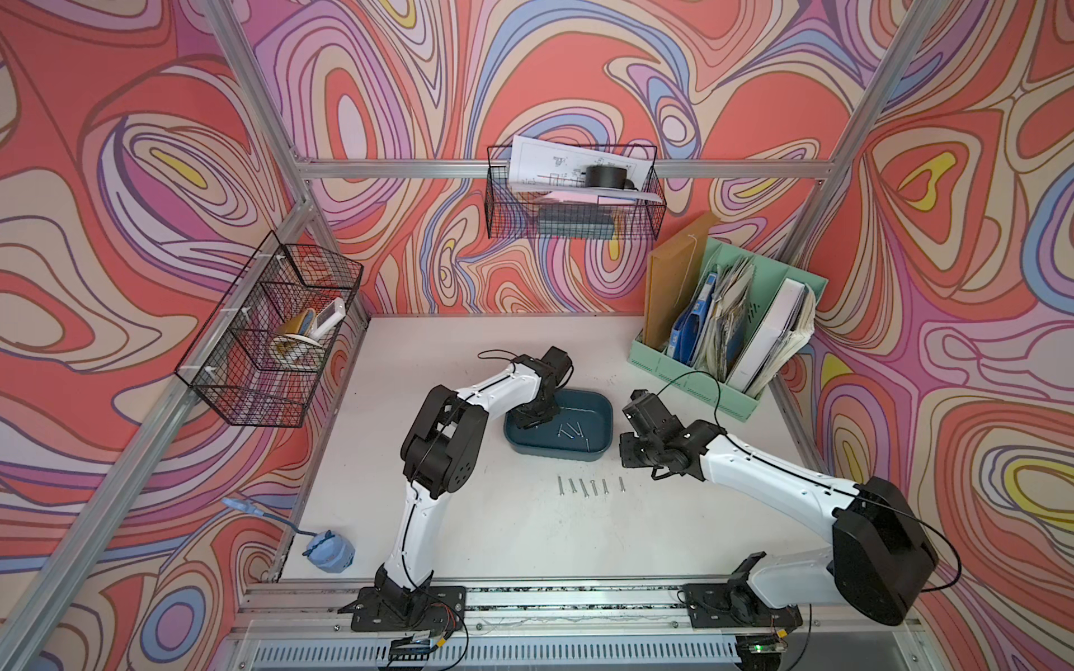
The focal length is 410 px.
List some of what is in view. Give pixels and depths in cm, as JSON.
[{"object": "stack of papers in organizer", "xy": [733, 277], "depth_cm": 95.0}, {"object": "white binder", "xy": [784, 308], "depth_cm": 87.3}, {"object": "blue folder", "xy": [685, 335], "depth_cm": 99.4}, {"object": "green file organizer box", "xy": [727, 325], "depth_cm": 91.0}, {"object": "brown cardboard folder", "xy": [671, 269], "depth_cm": 88.6}]
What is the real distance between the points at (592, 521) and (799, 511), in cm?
45.6
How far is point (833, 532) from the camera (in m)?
0.429
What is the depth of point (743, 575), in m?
0.651
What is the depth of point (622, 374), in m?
1.102
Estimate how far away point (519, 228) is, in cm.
104.6
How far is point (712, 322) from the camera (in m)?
0.940
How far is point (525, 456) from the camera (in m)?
0.927
